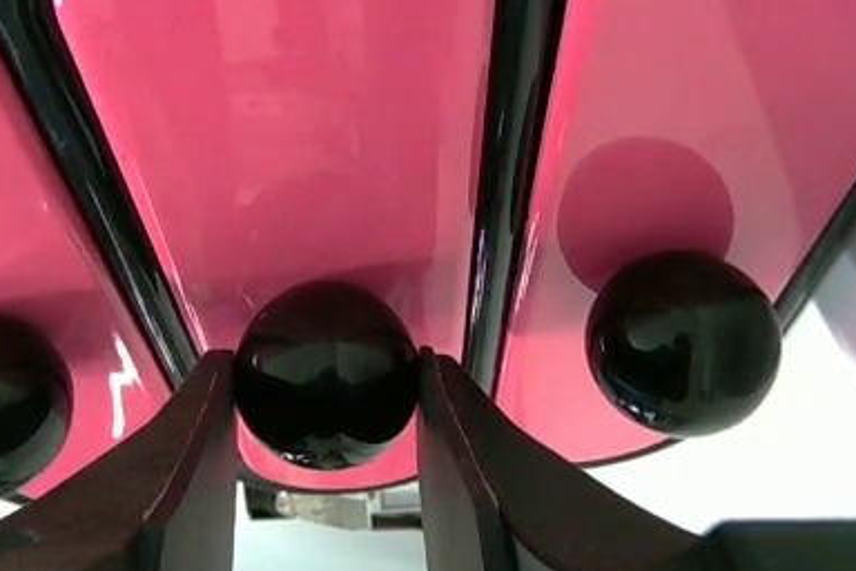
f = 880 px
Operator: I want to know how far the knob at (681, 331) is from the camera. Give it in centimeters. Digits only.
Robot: 13.5
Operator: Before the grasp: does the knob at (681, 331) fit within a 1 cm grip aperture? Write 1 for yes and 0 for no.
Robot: 0
